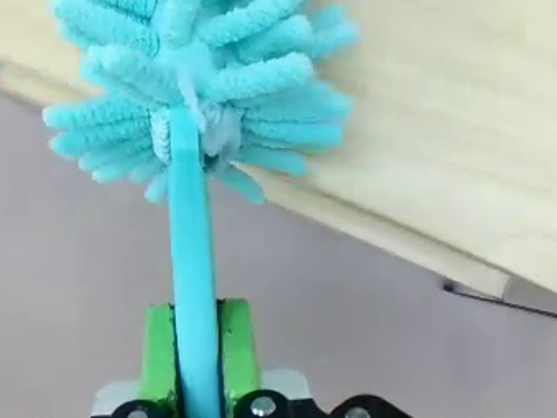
Looking through the camera, the duster @ (191, 5) is about one hundred thirty-six millimetres away.
The Euclidean distance from the duster @ (191, 5) to point (464, 392) measures four hundred eighty-five millimetres.
The estimated depth of point (503, 326) from the camera is five hundred twenty-three millimetres.
From point (503, 326) to point (120, 357) it is three hundred sixty-three millimetres.
The distance from the camera to point (51, 242) is five hundred sixty-one millimetres.
The camera sees point (120, 357) at a depth of five hundred forty-seven millimetres.
Relative to the camera, point (334, 178) sits at a depth of two hundred five millimetres.
Point (153, 7) is at a depth of one hundred forty-one millimetres.
